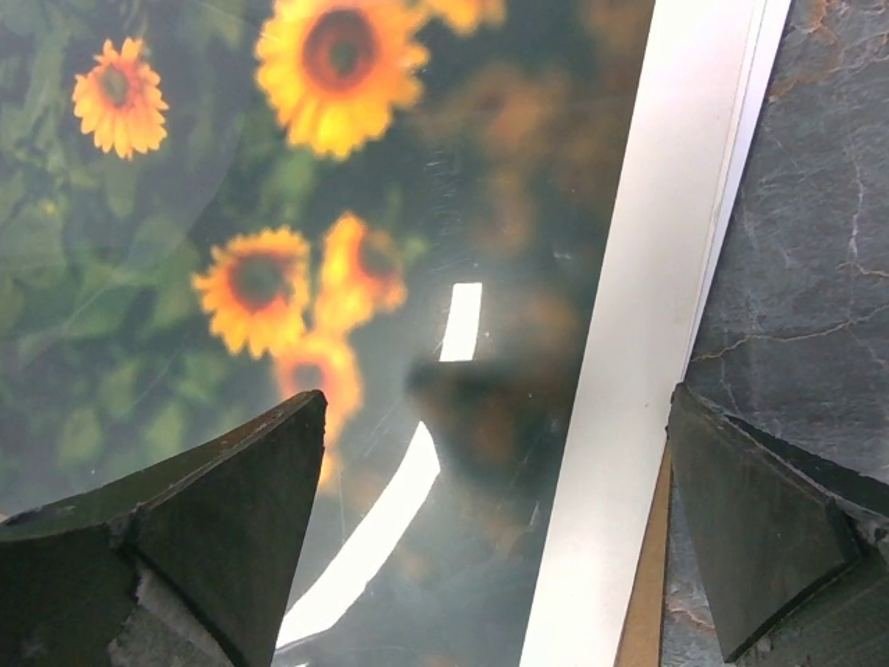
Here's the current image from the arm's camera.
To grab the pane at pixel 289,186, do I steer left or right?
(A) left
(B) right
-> A
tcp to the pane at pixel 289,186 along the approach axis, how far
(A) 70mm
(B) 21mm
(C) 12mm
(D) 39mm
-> A
